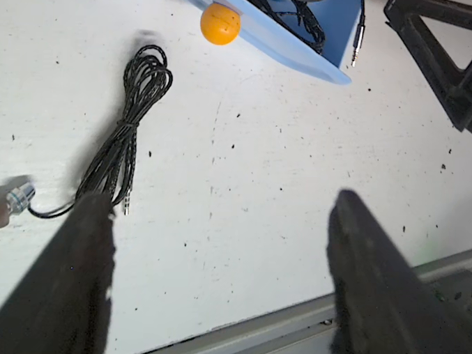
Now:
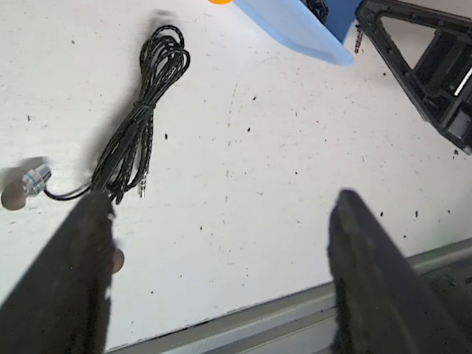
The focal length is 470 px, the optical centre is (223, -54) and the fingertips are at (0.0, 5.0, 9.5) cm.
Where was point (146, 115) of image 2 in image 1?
[130, 133]
